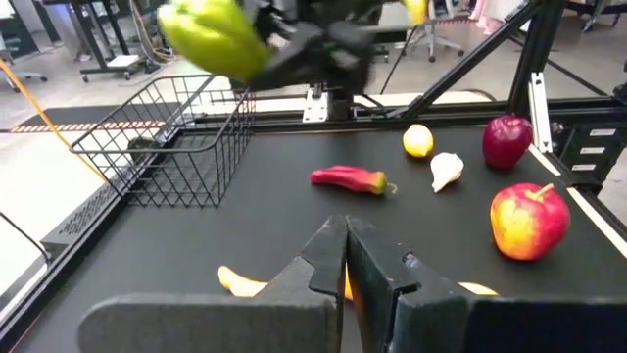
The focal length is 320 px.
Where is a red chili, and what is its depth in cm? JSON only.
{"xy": [349, 178], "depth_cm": 49.9}
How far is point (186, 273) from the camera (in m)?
0.41
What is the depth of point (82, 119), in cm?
297.3
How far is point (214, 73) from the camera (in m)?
0.27
